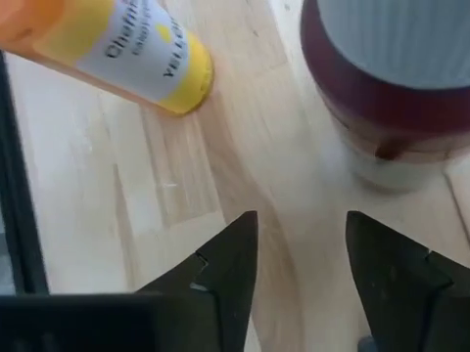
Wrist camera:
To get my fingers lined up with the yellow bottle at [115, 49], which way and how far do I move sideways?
54mm left
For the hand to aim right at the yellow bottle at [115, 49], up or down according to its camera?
up
